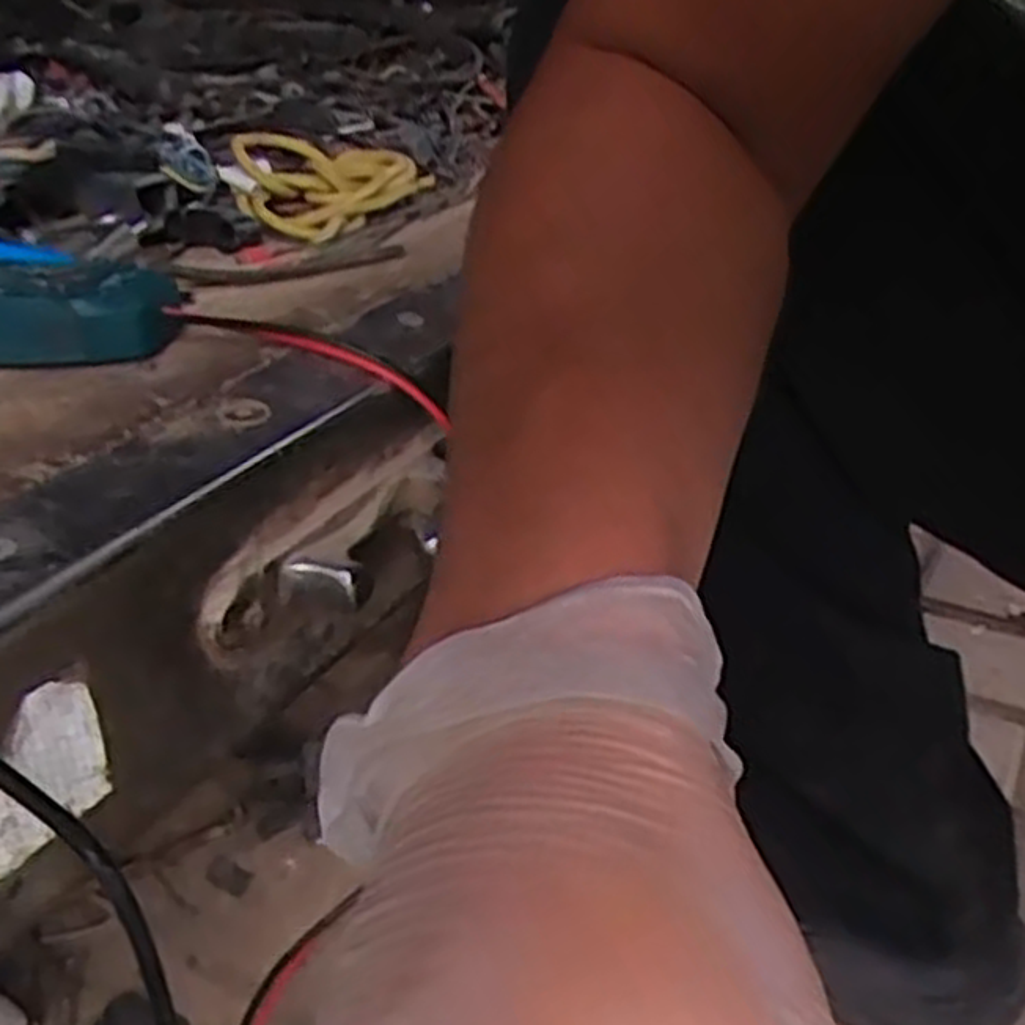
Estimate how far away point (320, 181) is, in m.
0.577
